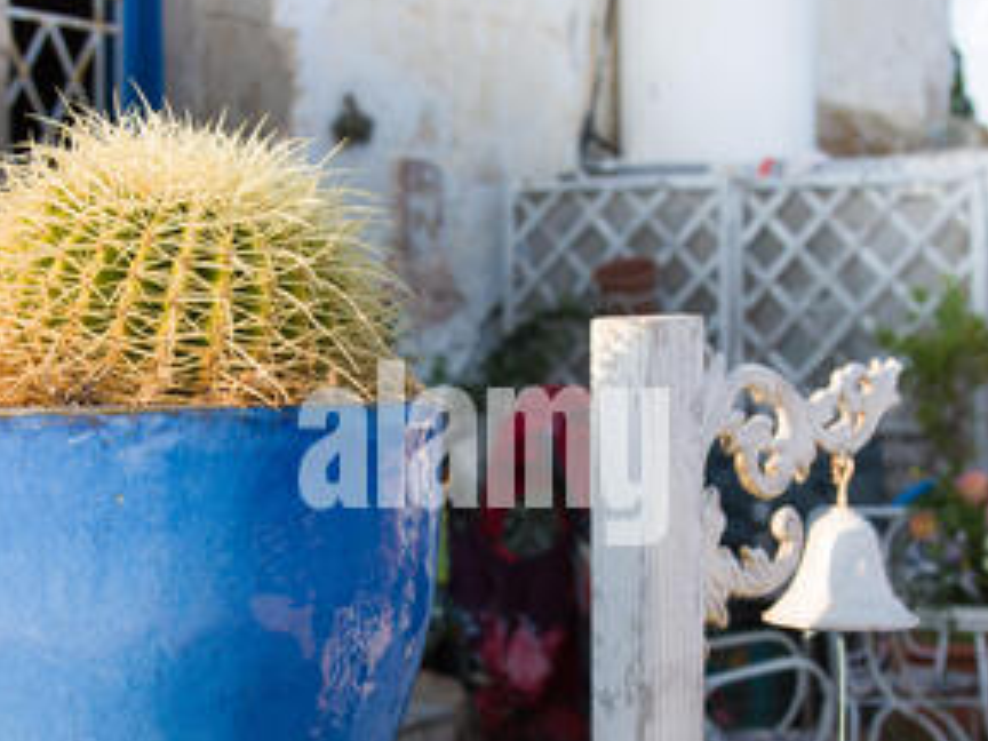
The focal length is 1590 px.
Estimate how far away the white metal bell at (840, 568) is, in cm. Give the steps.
Opposite edges: (763, 619), (919, 619)
Actual size ≈ 21.2 cm
Size in the image = 919 - 763 = 156 px
Distance = focal length × actual size / size in the image = 1590 × 21.2 / 156 = 216.1 cm
